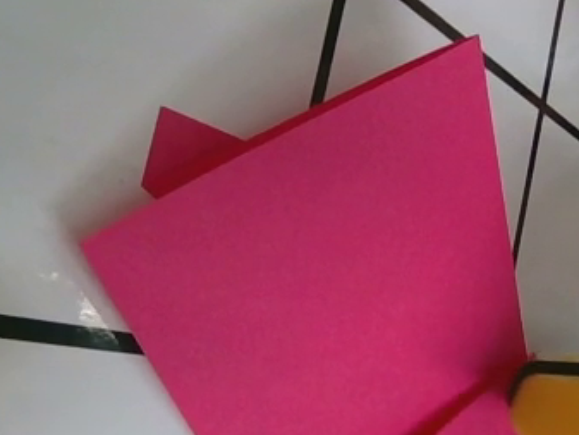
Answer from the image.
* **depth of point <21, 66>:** 12 cm
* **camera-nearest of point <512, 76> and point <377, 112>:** point <377, 112>
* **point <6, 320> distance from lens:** 12 cm
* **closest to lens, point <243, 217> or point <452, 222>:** point <243, 217>
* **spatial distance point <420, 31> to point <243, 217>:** 8 cm
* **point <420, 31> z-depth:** 19 cm
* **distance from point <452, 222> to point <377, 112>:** 4 cm
